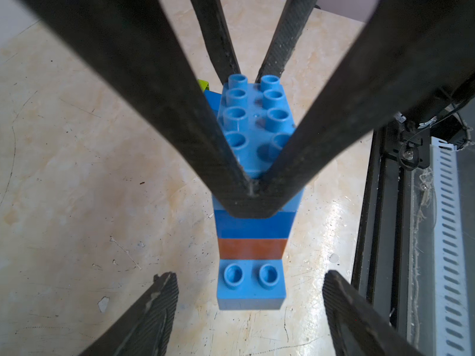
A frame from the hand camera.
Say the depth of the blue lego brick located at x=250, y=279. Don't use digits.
nine centimetres
